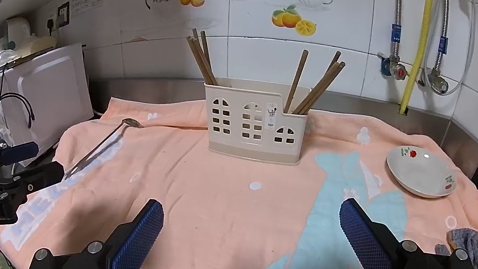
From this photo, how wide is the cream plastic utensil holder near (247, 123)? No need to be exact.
7 inches

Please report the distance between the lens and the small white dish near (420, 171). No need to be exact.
15 inches

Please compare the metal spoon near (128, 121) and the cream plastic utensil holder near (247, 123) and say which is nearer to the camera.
The cream plastic utensil holder

